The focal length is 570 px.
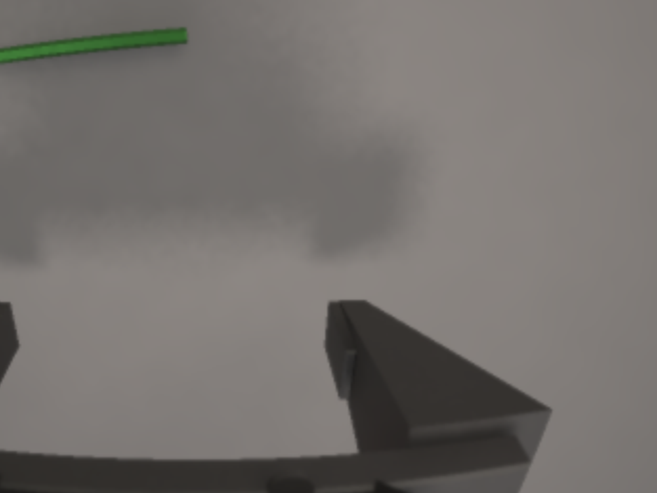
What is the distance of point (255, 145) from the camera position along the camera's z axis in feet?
0.37

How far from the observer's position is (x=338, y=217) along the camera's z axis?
4.85 inches

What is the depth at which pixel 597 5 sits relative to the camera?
0.12 meters

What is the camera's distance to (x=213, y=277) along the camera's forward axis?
123 millimetres

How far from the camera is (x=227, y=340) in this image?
131 mm

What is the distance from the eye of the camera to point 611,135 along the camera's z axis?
130 mm

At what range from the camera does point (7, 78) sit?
0.10 metres

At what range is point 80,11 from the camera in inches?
3.71

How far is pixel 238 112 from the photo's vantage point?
0.358 ft
